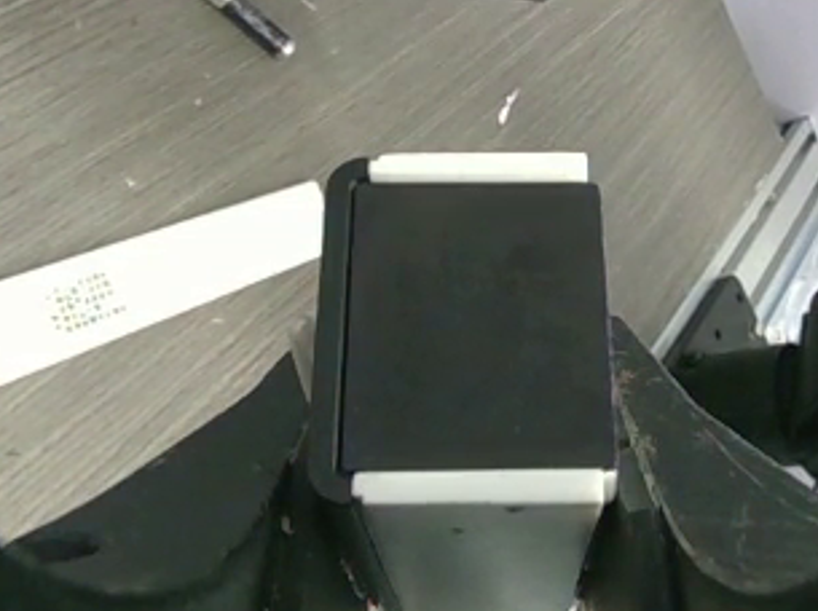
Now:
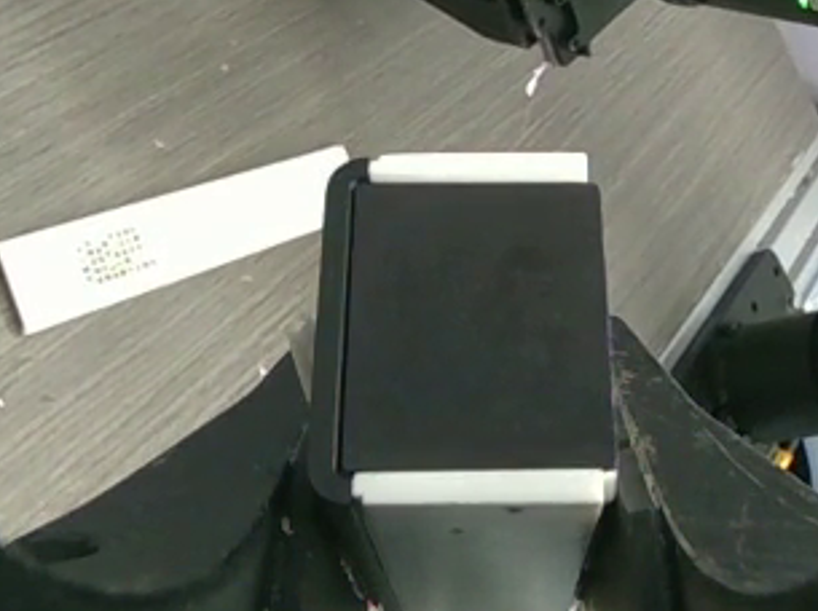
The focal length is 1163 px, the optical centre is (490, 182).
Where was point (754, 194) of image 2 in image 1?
[719, 219]
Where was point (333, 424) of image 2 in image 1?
on the gripper
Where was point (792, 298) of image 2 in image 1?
[754, 325]
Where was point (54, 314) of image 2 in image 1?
[21, 366]
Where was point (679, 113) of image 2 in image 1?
[648, 138]
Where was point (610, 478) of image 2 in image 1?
on the gripper
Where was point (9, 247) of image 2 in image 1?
out of view
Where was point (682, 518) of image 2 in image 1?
on the gripper
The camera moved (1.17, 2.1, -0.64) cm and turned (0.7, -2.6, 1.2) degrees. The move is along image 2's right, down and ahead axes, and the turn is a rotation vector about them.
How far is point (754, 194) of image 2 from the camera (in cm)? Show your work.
Match in image 1: (719, 219)
Lens distortion: small
Corrected for the turn = (719, 219) rotated by (-0.7, 2.6, -1.2) degrees = (775, 228)
Disparity in y = 228 - 194 = 34 px
Pixels from centre = 228 - 182 = 46 px
Depth = (focal length * move down - pixels from centre * move ahead) / disparity = (1163 * 2.1 - 46 * (-0.64)) / 34 = (2442.3 - (-29.44)) / 34 = 2471.74 / 34 = 72.7 cm
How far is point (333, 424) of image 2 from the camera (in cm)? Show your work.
Match in image 1: it moves with the camera, so can't triangulate
Depth by eye ≈ 8.7 cm
